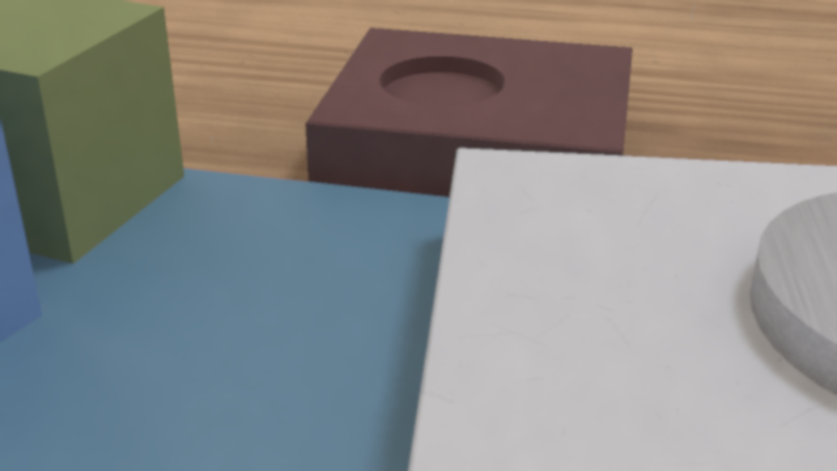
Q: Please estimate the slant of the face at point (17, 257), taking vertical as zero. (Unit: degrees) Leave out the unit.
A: 0
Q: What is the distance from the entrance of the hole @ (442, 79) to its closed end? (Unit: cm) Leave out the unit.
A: 0.4
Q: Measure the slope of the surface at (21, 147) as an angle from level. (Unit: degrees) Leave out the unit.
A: 90
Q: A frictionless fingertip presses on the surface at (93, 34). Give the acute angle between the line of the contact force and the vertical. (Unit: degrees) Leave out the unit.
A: 0
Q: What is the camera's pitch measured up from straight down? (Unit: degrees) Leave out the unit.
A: 59
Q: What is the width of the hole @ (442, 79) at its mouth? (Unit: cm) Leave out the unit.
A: 3.0
